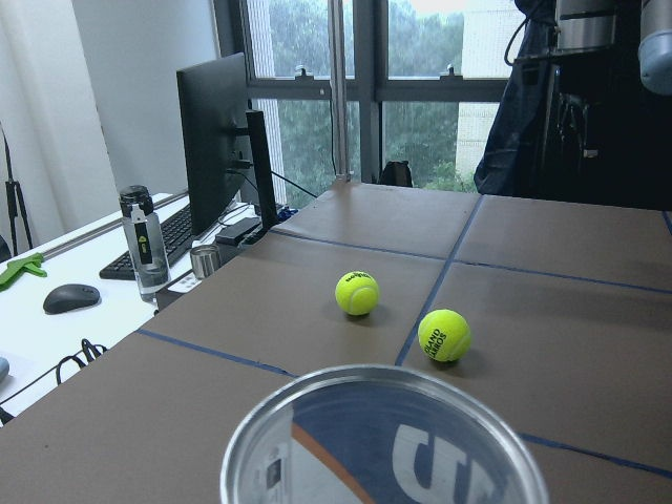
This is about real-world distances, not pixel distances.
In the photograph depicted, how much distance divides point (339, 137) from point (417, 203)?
0.294m

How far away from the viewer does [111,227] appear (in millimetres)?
1403

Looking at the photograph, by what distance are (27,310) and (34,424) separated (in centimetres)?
52.0

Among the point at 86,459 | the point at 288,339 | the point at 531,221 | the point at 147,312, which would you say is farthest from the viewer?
the point at 531,221

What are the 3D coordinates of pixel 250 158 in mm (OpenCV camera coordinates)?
(-221, -249, 1255)

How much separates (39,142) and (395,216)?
6.471 ft

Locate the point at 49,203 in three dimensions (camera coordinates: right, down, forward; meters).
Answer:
(-1.416, -0.255, 2.409)

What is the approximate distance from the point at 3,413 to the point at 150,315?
1.201 ft

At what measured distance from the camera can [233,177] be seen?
1.182 m

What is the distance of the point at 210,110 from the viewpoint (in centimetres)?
101.2

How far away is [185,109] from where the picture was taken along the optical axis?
896mm

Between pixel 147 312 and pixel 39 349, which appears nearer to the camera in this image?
pixel 39 349

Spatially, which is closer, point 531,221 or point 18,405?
point 18,405

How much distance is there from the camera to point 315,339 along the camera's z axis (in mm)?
709

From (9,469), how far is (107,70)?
2.033 m

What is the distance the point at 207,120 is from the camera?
994mm

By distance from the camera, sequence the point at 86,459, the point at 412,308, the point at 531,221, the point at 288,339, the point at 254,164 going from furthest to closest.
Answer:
the point at 254,164 → the point at 531,221 → the point at 412,308 → the point at 288,339 → the point at 86,459

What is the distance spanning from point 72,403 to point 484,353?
534 millimetres

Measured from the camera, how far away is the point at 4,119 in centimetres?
220.6

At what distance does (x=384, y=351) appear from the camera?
67.7 cm

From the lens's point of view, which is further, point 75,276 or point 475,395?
point 75,276

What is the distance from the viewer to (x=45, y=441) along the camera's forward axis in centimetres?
55.0

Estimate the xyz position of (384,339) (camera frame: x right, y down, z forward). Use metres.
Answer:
(0.070, 0.122, 0.703)
